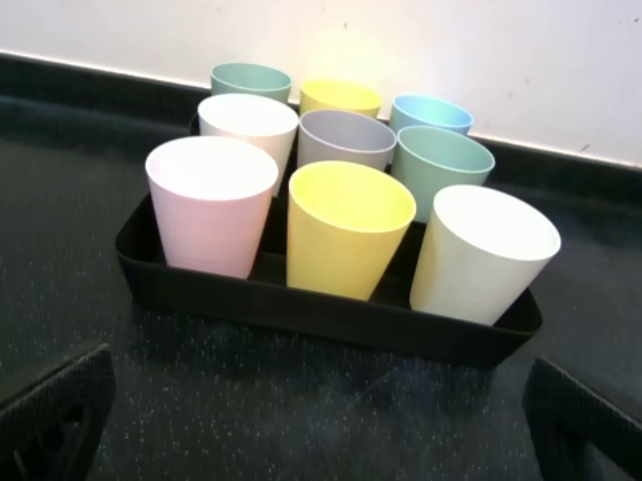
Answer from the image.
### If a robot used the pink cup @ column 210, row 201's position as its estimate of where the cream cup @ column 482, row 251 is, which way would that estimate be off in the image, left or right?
left

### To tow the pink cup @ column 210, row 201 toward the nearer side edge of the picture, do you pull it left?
yes

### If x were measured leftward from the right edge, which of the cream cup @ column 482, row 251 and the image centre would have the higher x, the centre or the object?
the centre

